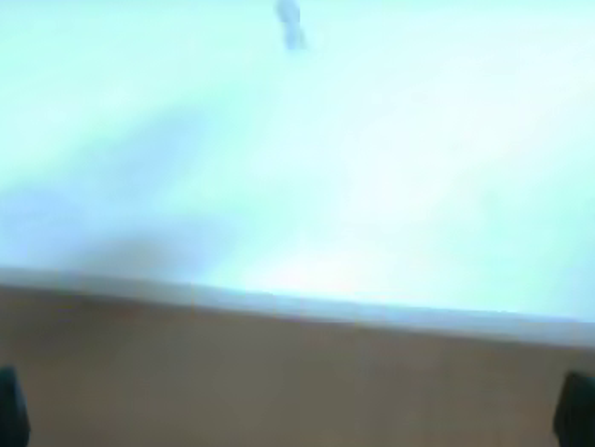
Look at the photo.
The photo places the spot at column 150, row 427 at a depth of 53.2 cm.
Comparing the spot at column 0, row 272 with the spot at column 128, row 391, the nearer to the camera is the spot at column 128, row 391.
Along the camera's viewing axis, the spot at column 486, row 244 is 50.0 cm out.
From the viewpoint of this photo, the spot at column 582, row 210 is 45.4 cm away.
